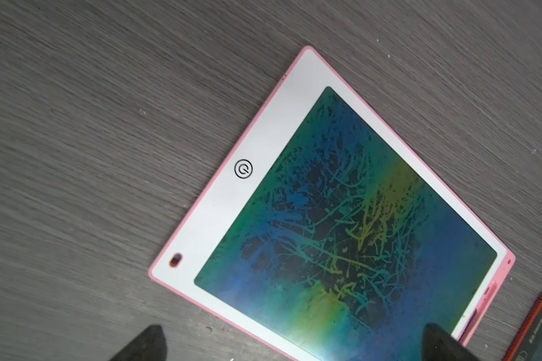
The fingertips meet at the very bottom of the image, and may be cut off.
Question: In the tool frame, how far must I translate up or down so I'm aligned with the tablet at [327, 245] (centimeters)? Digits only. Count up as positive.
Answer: -4.5

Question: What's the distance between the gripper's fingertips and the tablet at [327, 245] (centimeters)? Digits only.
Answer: 12.5

